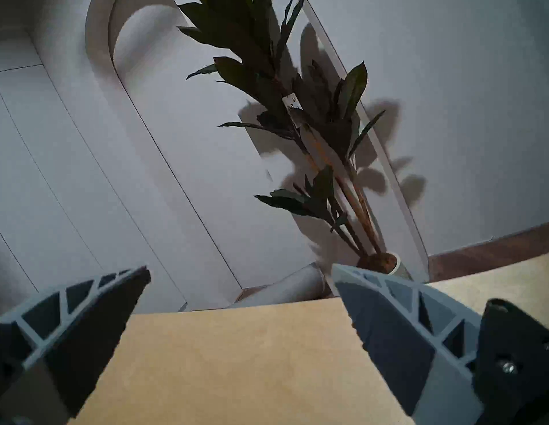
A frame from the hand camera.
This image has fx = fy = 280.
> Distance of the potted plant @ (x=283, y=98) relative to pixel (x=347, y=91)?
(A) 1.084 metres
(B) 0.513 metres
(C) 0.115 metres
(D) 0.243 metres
(D)
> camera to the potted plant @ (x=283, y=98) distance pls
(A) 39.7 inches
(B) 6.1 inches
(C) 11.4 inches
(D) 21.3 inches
(A)
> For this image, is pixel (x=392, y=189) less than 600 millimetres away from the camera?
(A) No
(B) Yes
(A)
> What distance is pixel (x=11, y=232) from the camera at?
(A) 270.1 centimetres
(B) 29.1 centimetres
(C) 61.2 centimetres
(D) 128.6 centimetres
(D)
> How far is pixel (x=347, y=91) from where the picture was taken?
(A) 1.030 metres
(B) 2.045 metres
(A)
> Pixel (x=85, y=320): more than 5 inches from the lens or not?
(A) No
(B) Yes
(A)
